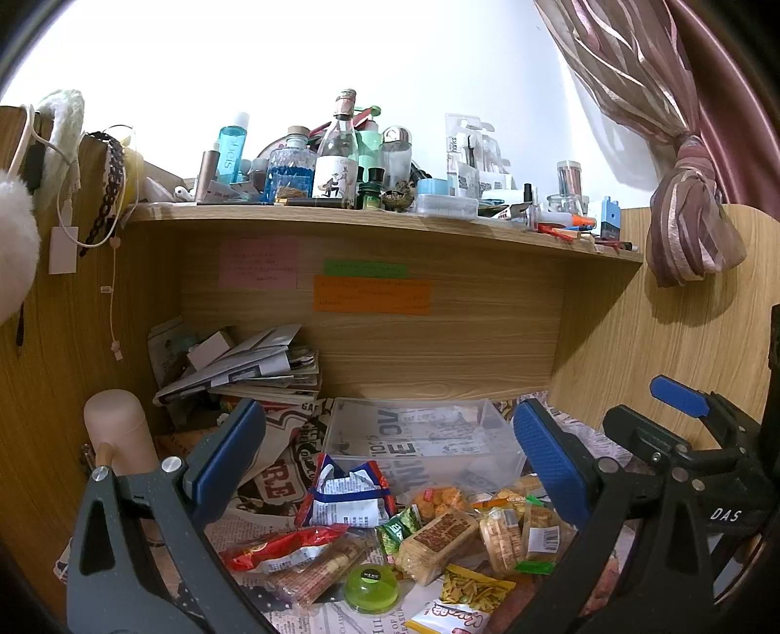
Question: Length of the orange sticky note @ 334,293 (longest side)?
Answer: 0.208 metres

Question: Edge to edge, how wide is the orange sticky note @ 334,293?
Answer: 0.059 metres

